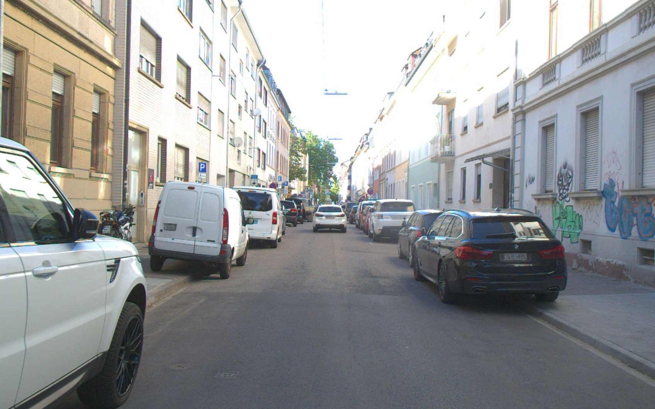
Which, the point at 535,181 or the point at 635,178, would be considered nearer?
the point at 635,178

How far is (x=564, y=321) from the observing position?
848cm

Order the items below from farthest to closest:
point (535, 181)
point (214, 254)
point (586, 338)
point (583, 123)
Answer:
point (535, 181) > point (583, 123) > point (214, 254) > point (586, 338)

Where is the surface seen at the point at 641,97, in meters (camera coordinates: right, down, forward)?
(6.17, -2.01, 12.27)

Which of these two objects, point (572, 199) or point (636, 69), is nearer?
point (636, 69)

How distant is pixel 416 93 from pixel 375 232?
2049 cm

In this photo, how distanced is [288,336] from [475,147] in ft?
66.0

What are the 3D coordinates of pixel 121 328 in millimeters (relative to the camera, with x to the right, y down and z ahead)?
(-1524, 870, 4600)

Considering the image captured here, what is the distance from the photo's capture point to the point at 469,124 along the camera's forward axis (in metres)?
27.4

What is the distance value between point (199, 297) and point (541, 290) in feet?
17.8

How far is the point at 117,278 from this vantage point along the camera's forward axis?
14.0ft

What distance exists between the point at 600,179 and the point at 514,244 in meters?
5.77

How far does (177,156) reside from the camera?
23.8 m

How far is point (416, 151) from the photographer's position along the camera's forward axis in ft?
143

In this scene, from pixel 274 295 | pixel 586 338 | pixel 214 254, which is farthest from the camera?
pixel 214 254

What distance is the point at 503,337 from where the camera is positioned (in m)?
7.51

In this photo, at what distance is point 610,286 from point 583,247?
3.25 m

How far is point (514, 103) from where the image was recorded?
20335 mm

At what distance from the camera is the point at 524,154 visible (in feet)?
63.7

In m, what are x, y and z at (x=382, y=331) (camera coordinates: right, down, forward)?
(0.68, 1.49, 7.67)

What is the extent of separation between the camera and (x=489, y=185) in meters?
23.5

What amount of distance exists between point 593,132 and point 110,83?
12.3 metres

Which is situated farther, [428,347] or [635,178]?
[635,178]
